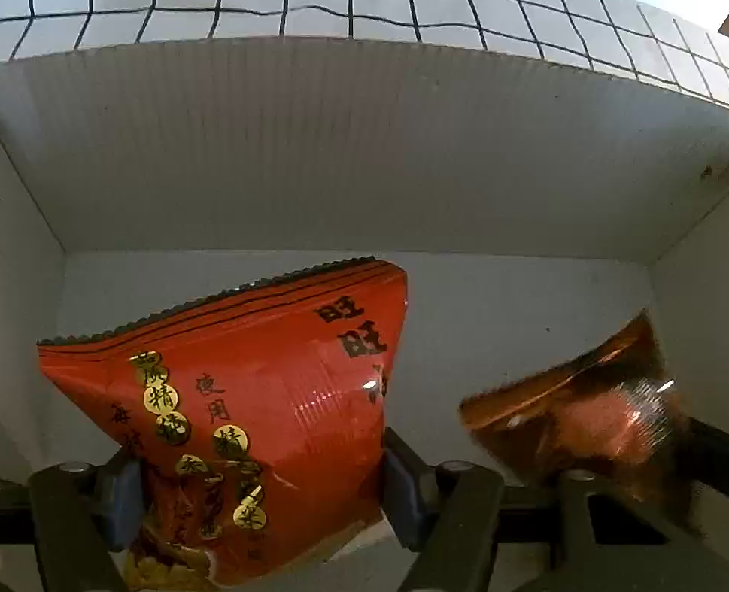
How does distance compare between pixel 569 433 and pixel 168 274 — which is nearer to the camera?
pixel 569 433

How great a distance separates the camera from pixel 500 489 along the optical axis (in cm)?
9.3

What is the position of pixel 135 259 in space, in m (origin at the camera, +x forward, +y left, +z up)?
(0.199, 0.085, 0.014)

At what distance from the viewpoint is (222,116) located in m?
0.147

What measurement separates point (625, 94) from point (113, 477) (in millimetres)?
167

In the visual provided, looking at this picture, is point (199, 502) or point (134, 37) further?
point (134, 37)

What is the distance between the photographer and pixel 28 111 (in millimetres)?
129

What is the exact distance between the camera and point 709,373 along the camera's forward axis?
200 mm

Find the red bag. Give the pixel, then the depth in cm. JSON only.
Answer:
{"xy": [249, 405], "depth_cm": 10.9}

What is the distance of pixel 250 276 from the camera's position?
8.11 inches

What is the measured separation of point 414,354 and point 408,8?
20.2 centimetres

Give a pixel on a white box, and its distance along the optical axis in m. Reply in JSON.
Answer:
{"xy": [347, 157], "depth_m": 0.167}

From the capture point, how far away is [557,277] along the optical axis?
23.0 cm

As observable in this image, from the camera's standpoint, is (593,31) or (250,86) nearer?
(250,86)

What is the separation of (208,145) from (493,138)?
0.085 metres

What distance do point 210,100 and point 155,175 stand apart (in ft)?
0.115

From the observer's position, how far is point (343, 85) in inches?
5.62

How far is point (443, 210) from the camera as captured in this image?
19.5cm

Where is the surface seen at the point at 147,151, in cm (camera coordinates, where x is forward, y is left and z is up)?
(15.3, 6.3, 4.3)
